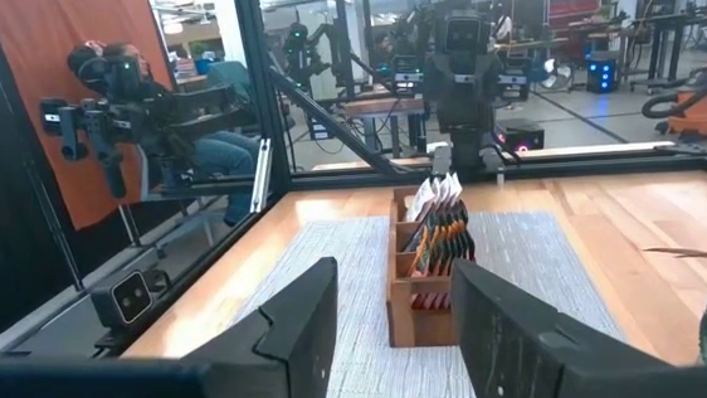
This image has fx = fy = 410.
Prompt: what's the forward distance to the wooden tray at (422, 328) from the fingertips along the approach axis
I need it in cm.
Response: 19.4

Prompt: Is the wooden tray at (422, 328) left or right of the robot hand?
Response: right

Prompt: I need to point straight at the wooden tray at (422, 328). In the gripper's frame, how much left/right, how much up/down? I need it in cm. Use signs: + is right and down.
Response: 4.4, 15.5

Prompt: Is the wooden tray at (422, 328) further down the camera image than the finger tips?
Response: yes

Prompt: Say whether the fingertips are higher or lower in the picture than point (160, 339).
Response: higher

